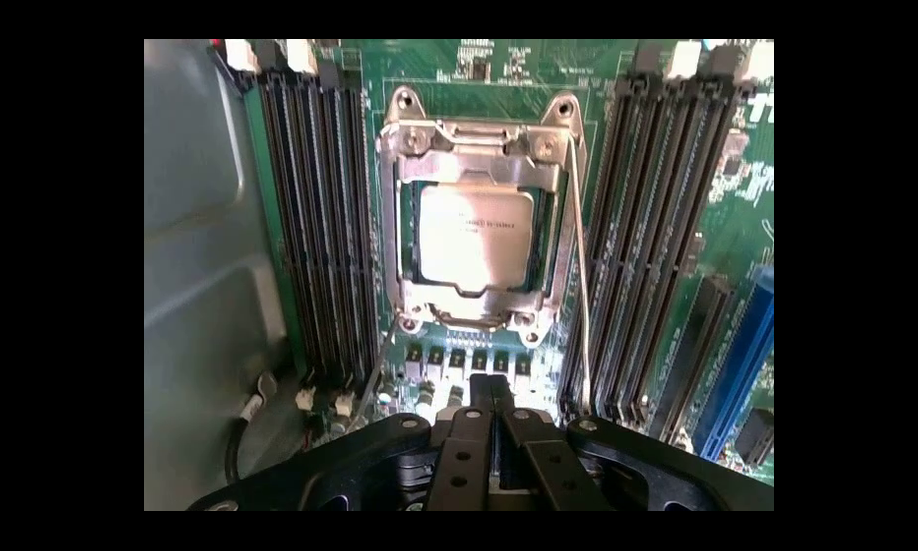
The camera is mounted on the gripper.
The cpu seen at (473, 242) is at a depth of 0.15m.
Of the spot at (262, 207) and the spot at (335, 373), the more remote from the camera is the spot at (335, 373).
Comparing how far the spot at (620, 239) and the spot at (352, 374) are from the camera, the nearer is the spot at (620, 239).
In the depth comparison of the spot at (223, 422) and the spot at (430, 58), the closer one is the spot at (430, 58).
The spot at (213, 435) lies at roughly 0.16m from the camera.
